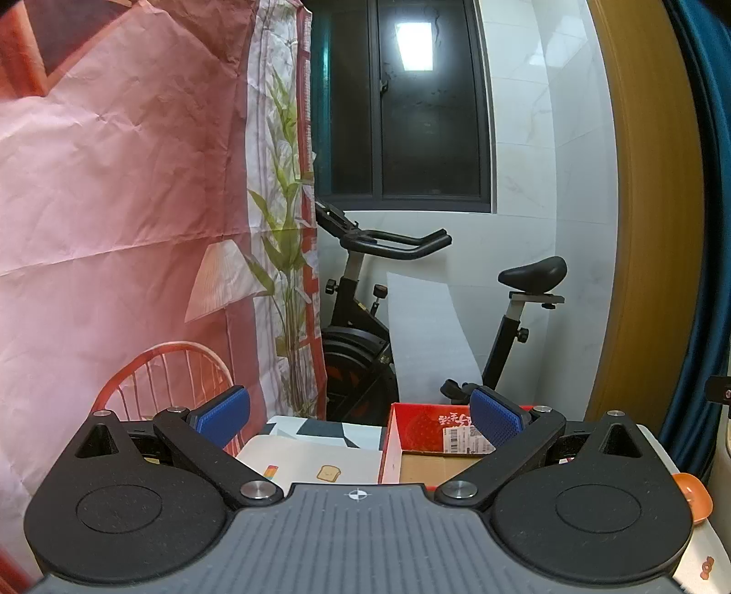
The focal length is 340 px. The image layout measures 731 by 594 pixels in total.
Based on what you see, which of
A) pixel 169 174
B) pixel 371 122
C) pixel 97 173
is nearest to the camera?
pixel 97 173

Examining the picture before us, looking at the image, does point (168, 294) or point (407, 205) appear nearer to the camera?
point (168, 294)

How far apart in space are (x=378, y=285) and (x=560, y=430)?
1102 mm

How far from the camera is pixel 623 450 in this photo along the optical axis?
6.7 centimetres

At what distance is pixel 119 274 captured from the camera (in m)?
0.35

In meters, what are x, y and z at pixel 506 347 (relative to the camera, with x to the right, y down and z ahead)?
(0.512, 0.138, 1.114)

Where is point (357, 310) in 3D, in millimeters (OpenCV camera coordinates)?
(-7, 10, 1199)

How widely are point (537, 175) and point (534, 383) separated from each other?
3.031 feet

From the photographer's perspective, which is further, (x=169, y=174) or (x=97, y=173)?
(x=169, y=174)

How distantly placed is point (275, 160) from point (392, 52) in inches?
43.77

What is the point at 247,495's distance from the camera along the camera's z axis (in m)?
0.06

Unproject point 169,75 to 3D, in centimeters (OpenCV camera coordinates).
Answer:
(-28.3, -34.7, 36.1)

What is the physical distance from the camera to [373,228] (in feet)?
4.63

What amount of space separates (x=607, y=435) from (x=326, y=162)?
167.3 centimetres

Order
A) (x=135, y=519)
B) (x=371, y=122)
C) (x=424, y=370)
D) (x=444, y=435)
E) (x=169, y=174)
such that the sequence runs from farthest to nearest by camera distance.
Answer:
(x=371, y=122) > (x=424, y=370) > (x=444, y=435) > (x=169, y=174) > (x=135, y=519)

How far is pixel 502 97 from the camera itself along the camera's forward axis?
114.1 centimetres

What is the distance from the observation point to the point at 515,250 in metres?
1.29

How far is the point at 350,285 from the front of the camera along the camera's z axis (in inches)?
46.50

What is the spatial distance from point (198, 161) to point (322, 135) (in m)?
1.22

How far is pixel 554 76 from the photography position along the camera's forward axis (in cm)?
99.0

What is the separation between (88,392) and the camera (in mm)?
296

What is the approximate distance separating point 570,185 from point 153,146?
1.30 metres

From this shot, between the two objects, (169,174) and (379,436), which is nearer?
(169,174)
